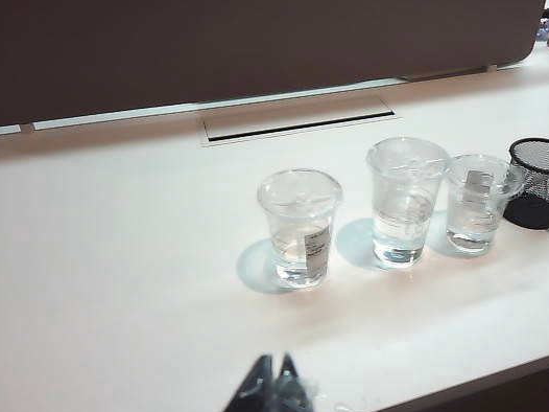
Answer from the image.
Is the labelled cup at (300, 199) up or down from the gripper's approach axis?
down
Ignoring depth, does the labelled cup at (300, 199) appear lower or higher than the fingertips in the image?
higher
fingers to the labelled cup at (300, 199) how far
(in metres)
about 0.427 metres
